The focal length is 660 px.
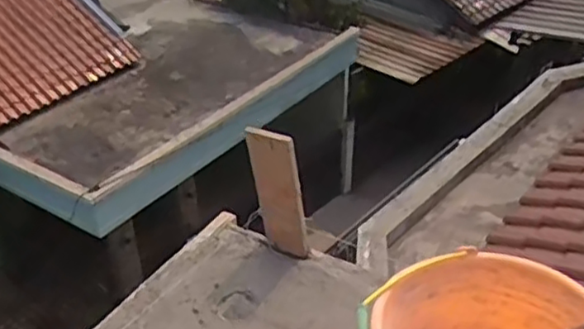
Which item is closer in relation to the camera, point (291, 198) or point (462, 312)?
point (462, 312)

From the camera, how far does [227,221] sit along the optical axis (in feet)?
4.298

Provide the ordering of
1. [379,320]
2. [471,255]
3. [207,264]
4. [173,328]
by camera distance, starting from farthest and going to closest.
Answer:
1. [207,264]
2. [173,328]
3. [471,255]
4. [379,320]

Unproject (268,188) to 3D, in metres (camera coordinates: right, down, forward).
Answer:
(-0.043, 0.043, 1.187)

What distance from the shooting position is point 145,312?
1103 millimetres

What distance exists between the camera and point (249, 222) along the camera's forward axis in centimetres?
128.9

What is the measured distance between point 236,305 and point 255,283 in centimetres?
5.2

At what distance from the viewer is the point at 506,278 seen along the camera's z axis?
0.912 metres

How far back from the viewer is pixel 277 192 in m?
1.178

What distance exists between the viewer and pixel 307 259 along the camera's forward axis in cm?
121.8

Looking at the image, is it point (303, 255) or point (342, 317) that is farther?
point (303, 255)

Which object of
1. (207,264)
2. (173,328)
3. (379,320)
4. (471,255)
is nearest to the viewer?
(379,320)

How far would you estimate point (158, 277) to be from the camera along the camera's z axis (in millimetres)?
1172

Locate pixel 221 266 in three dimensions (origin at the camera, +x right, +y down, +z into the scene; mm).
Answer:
(-129, 188, 1205)

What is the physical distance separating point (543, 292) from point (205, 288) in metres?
0.561

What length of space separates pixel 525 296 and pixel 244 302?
1.570 ft

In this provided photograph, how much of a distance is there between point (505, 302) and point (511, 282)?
0.038 m

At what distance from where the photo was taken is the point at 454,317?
0.968 meters

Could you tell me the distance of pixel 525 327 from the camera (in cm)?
93.7

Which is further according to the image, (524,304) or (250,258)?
(250,258)

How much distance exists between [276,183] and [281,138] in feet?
0.362

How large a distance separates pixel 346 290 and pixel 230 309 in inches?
8.09

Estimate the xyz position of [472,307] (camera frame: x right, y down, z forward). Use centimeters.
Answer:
(26.1, 20.7, 95.5)
